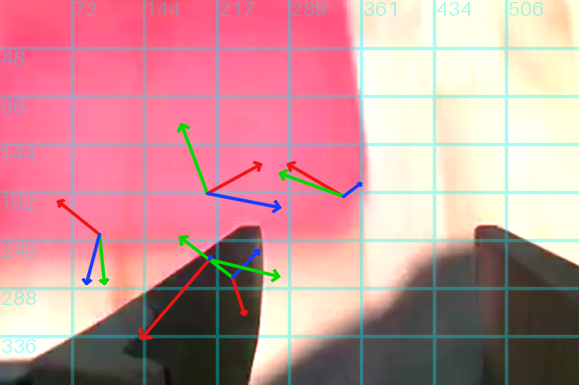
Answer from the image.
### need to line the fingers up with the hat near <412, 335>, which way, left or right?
right

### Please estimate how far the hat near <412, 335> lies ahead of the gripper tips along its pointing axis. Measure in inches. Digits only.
6.2

